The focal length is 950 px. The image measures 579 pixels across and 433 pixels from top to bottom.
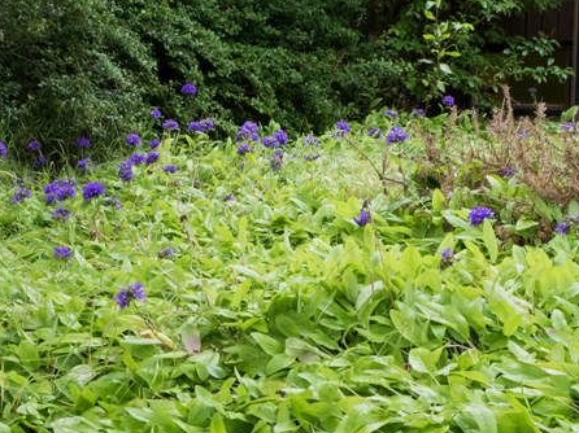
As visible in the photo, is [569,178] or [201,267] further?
[569,178]

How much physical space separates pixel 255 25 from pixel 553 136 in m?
3.64

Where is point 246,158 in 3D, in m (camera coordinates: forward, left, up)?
(5.10, 0.23, 0.30)

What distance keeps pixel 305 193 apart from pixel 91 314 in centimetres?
152

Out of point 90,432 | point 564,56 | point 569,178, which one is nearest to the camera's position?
point 90,432

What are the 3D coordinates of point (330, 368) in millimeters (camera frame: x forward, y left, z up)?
(2500, -106, -400)

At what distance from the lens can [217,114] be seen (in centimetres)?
699

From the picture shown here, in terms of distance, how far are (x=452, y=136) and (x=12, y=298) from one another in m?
2.28

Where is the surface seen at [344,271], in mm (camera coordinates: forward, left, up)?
(2953, -165, -171)

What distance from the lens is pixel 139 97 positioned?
624cm

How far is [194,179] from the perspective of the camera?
4.49 m

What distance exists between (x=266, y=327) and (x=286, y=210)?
127 centimetres

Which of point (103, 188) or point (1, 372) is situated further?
point (103, 188)

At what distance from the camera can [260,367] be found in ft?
8.43

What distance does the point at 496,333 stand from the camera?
2.72 metres

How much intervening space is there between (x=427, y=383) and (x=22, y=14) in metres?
4.31

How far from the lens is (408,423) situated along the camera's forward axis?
2.18m

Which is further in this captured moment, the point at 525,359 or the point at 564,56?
the point at 564,56

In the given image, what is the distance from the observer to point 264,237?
380 centimetres

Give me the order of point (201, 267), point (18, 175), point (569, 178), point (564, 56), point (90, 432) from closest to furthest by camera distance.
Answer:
point (90, 432) → point (201, 267) → point (569, 178) → point (18, 175) → point (564, 56)

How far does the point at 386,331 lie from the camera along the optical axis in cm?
274

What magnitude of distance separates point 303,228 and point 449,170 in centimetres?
69

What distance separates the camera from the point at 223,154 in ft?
17.7
